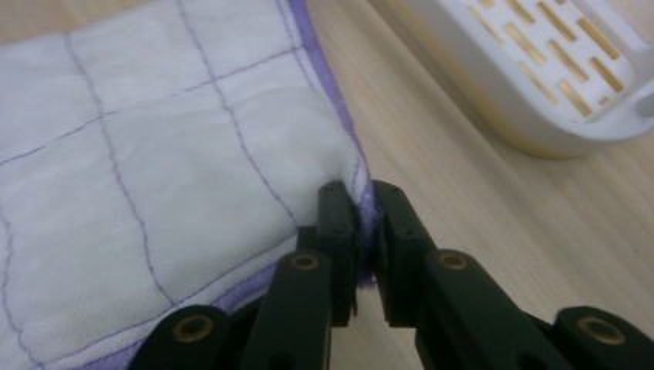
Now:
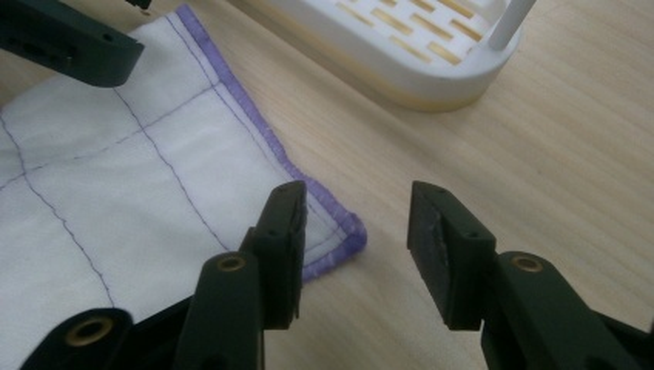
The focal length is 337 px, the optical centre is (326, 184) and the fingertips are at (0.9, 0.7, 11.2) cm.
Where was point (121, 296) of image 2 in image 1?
[157, 247]
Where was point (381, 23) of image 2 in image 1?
[512, 43]
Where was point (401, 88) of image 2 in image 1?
[513, 123]
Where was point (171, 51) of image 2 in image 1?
[257, 1]
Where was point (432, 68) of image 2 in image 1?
[562, 117]
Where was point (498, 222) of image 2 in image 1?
[576, 293]
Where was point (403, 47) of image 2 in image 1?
[530, 78]
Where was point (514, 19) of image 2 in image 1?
out of view
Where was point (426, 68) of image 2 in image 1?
[555, 115]
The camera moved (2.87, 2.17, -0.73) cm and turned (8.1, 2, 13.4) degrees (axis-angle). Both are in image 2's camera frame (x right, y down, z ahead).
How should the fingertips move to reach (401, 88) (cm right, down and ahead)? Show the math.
Same point in image 1: (513, 123)
Lens distortion: small
Without the rotation = (513, 123) rotated by (-8.1, -2, -13.4) degrees = (481, 133)
Disparity in x = 481 − 401 = 80 px
Pixels from centre = 481 − 326 = 155 px
Depth = (focal length × move right − pixels from centre × move ahead) / disparity = (337 × 2.87 − 155 × (-0.73)) / 80 = (967.19 − (-113.15)) / 80 = 1080.34 / 80 = 13.5 cm
Right of the camera = (x − centre x) × depth / focal length = (401 − 326) × 13.5 / 337 = 3.0 cm
Down from the camera = (y − centre y) × depth / focal length = (88 − 184) × 13.5 / 337 = -3.8 cm
From the fingertips = (right, down, depth) − fingertips = (3.0, -3.8, 13.5) − (0.9, 0.7, 11.2) = (2.1, -4.5, 2.3) cm
Is that point where the fingertips would close? no
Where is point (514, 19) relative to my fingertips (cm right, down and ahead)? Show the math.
Same point in image 1: out of view, so can't triangulate
Estimated depth ≈ 12.0 cm
Right of the camera ≈ 6.8 cm
Down from the camera ≈ -6.0 cm
From the fingertips = (right, down, depth) − fingertips = (6.8, -6.0, 12.0) − (0.9, 0.7, 11.2) = (5.9, -6.7, 0.8) cm
Is that point where the fingertips would close? no
